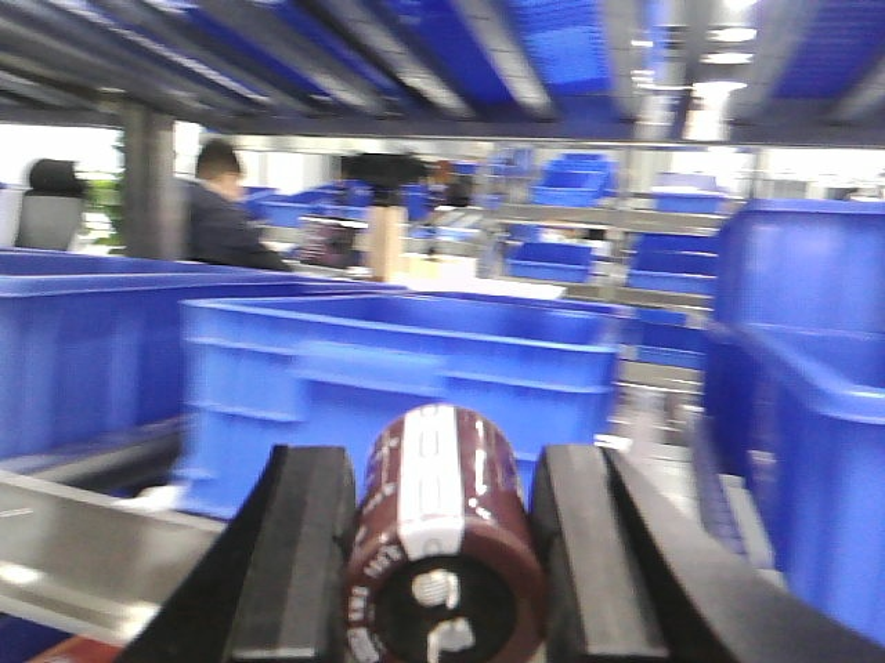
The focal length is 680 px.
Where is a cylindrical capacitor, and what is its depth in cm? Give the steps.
Position in the image: (444, 583)
Opposite edges: (357, 533), (528, 533)
Span in pixels = 528 - 357 = 171 px
Physical span ~ 2.5 cm
Depth = focal length * physical span / span in pixels = 680 * 2.5 / 171 = 9.9 cm
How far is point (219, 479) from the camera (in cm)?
46.8
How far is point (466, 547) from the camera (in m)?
0.096
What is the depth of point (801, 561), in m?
0.413
